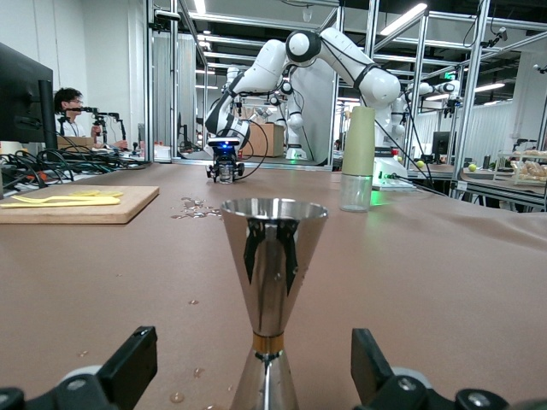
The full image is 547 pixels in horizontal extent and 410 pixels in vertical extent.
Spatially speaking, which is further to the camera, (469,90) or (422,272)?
(469,90)

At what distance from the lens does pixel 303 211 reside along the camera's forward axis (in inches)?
6.16

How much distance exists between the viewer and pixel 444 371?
217mm

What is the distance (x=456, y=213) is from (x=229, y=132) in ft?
2.64

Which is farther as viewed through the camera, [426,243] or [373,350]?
[426,243]

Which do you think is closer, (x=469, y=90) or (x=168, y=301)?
(x=168, y=301)

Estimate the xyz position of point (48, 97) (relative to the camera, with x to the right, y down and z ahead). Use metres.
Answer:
(-0.861, -0.419, 1.241)

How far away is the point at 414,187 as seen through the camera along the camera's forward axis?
1.20 meters

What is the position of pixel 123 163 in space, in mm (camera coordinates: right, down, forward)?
(-746, -221, 1613)

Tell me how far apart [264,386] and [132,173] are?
129.4 cm

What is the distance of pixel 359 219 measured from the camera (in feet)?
2.21

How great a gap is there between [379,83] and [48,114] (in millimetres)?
1201

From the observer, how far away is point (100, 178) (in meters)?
1.10

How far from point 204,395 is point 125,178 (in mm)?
1088

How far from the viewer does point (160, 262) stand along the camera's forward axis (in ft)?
1.26

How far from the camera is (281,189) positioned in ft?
3.53

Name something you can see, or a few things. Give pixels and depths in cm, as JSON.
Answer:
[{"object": "metal jigger", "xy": [271, 289], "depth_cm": 14.1}]

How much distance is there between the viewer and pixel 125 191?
29.75 inches
